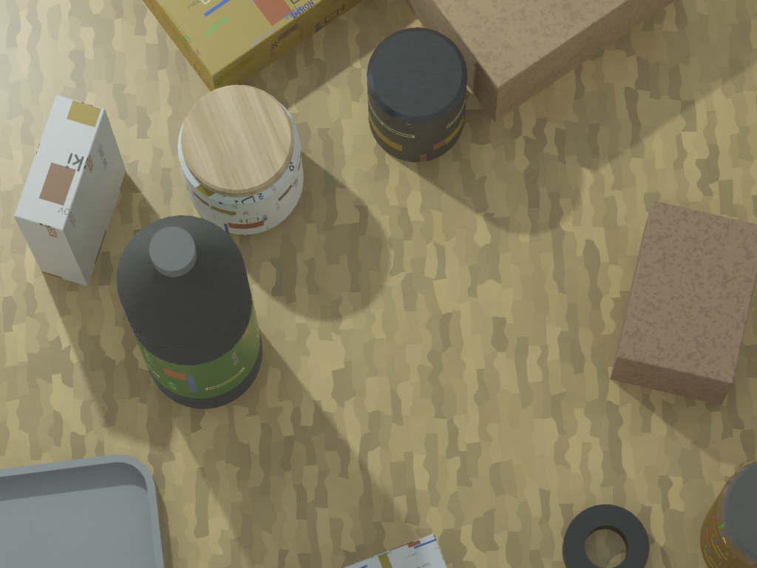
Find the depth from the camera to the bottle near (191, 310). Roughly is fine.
approx. 194 cm
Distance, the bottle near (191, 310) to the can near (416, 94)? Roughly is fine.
approx. 29 cm
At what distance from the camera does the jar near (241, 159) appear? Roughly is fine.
approx. 212 cm
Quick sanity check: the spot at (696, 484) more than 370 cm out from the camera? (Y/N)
N
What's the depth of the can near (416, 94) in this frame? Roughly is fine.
approx. 213 cm
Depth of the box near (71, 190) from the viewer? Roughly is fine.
approx. 206 cm
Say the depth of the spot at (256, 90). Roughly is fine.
approx. 213 cm
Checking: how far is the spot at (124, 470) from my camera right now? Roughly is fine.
approx. 217 cm
